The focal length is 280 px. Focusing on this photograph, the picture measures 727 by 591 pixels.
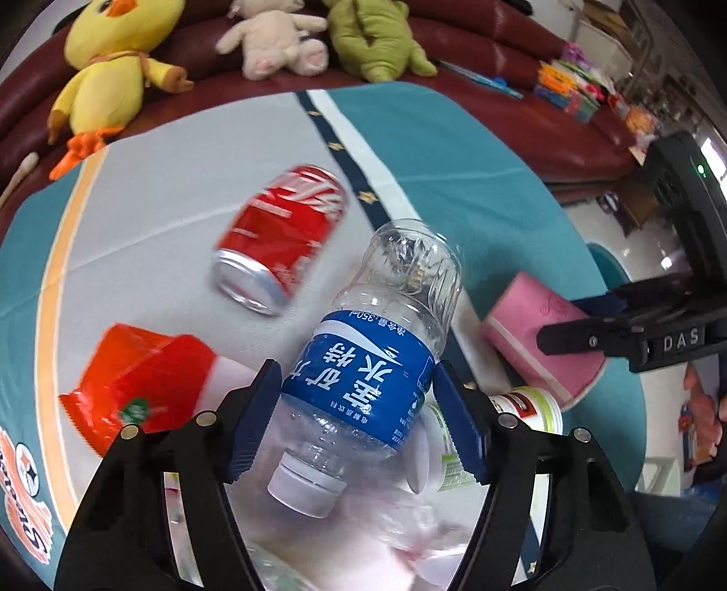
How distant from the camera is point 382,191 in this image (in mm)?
247

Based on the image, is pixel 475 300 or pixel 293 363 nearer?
pixel 293 363

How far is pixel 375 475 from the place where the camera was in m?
0.141

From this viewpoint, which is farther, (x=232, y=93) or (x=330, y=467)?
(x=232, y=93)

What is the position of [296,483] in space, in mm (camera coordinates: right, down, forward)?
(-23, 74, 90)

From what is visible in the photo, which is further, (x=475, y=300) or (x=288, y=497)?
(x=475, y=300)

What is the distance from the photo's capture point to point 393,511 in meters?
0.131

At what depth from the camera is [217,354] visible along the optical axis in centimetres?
16.2

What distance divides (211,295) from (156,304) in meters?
0.047

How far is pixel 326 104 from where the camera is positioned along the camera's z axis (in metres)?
0.324

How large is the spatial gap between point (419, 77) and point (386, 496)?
87.1 cm

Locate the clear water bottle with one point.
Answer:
[377,359]

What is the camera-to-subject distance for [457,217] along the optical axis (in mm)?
245

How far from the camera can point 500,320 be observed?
15.7 cm

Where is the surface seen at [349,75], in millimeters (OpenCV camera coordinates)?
(-17, -568, 558)

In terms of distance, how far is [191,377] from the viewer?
127mm

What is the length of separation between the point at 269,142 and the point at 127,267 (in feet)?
0.643

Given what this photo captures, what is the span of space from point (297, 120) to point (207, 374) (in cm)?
30.7
